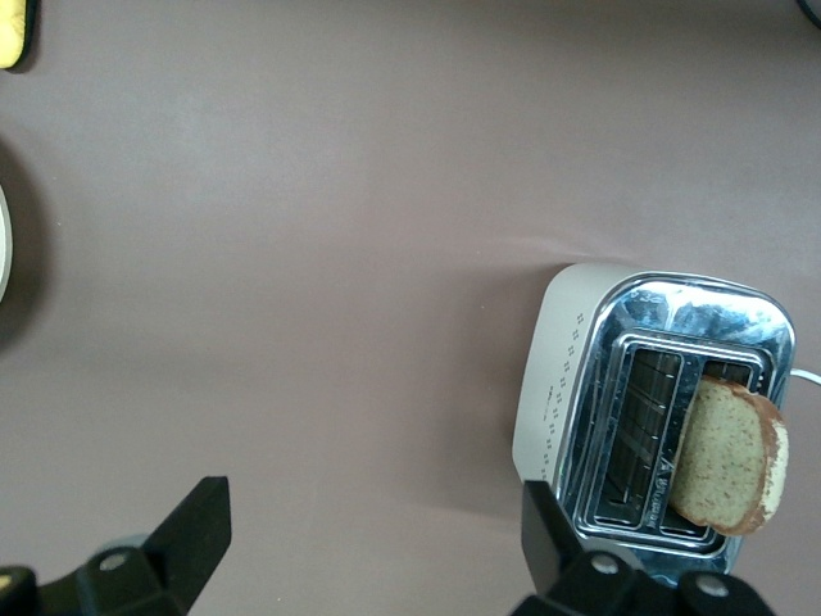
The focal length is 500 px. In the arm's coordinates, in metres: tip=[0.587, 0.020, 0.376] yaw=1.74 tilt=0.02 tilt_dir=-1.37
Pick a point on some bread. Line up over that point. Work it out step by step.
Bread: at (731, 452)
Spot straight below the gripper: (408, 324)
Gap right in the image ~ 0.231 m
Gap up in the image ~ -0.064 m
Image right, in the arm's axes = (cos(yaw), sin(yaw)) = (cos(1.74), sin(1.74)) = (-0.168, 0.986)
Image up, in the arm's axes = (-sin(yaw), cos(yaw)) = (-0.986, -0.168)
Move = gap right * image right + gap up * image up = 0.231 * (-0.168, 0.986) + (-0.064) * (-0.986, -0.168) = (0.024, 0.239) m
Target = tip + move = (0.587, 0.020) + (0.024, 0.239) = (0.611, 0.259) m
Distance to move = sqrt(0.024**2 + 0.239**2) = 0.240 m
Already lined up (within 0.02 m)? 0.240 >= 0.02, so no
